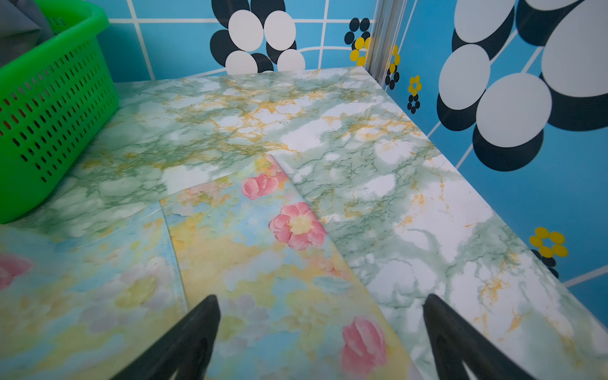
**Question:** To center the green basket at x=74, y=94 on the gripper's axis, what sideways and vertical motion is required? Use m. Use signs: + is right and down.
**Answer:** -0.254, -0.069

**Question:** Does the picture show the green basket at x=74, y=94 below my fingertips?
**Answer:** no

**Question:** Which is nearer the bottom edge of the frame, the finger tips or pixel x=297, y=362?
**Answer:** pixel x=297, y=362

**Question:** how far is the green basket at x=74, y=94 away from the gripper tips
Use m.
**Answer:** 0.315

